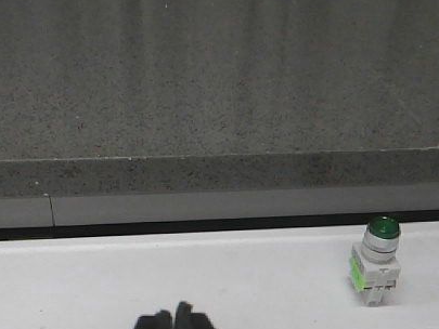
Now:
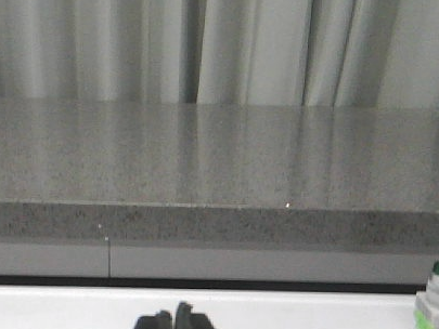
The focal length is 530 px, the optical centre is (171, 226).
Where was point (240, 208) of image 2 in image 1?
[182, 158]
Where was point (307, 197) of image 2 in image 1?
[253, 136]
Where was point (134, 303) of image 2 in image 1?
[81, 258]
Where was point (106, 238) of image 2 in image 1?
[46, 194]
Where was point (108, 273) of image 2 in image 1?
[51, 222]
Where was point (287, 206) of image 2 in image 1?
[232, 151]
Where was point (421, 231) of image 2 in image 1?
[363, 169]
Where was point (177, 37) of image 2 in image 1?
out of view
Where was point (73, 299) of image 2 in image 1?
[17, 255]
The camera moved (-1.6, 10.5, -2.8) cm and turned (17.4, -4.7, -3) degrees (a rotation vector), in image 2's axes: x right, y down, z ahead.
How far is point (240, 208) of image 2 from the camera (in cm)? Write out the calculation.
In image 1: (182, 158)
Lens distortion: small
Corrected for the turn = (182, 158) rotated by (-17.4, 4.7, 3) degrees = (226, 322)
Shift in y = 322 − 208 = 114 px
Pixels from centre = 322 − 226 = 96 px
Depth = (focal length × move down − pixels from centre × move ahead) ÷ shift = (530 × 10.5 − 96 × (-2.8)) ÷ 114 = (5565 − (-268.8)) ÷ 114 = 5833.8 ÷ 114 = 51.2 cm
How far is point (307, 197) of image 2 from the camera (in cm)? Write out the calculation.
In image 1: (253, 136)
Lens distortion: small
Corrected for the turn = (253, 136) rotated by (-17.4, 4.7, 3) degrees = (299, 304)
Shift in y = 304 − 197 = 107 px
Pixels from centre = 304 − 226 = 78 px
Depth = (focal length × move down − pixels from centre × move ahead) ÷ shift = (530 × 10.5 − 78 × (-2.8)) ÷ 107 = (5565 − (-218.4)) ÷ 107 = 5783.4 ÷ 107 = 54.1 cm
